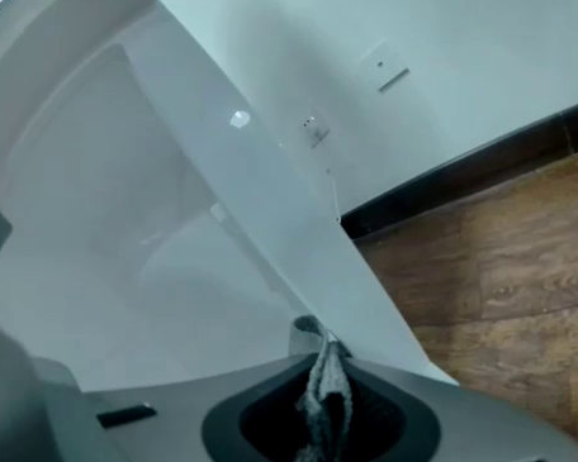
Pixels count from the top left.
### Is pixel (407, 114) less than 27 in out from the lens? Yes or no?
yes

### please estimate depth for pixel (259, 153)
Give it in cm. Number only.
9.0

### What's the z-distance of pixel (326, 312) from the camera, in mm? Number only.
100

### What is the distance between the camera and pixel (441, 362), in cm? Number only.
12.6

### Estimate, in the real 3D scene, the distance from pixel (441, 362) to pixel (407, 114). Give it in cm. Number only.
50.0

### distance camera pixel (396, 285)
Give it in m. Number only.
0.293

